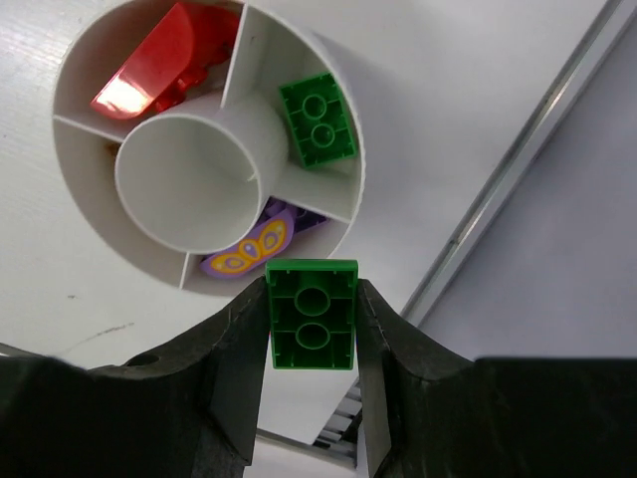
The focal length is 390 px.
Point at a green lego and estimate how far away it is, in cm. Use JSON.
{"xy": [313, 291], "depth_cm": 14.1}
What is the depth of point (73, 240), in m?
0.316
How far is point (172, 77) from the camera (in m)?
0.168
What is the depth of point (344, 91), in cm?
16.3
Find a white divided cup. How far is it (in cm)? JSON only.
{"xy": [200, 166], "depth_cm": 20.9}
